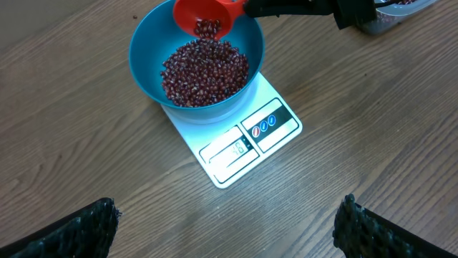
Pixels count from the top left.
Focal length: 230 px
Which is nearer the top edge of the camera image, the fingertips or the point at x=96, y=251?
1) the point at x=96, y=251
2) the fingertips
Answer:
2
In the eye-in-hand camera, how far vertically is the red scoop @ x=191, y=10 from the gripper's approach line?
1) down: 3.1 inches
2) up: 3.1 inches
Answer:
2
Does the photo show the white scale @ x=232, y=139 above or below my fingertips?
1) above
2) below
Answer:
1
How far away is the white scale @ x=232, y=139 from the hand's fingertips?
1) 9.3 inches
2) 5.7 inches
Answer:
1
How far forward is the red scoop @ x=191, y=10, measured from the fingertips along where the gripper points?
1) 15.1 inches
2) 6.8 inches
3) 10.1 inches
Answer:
3
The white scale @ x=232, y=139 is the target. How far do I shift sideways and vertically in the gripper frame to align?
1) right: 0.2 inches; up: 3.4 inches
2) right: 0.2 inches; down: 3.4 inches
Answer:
2
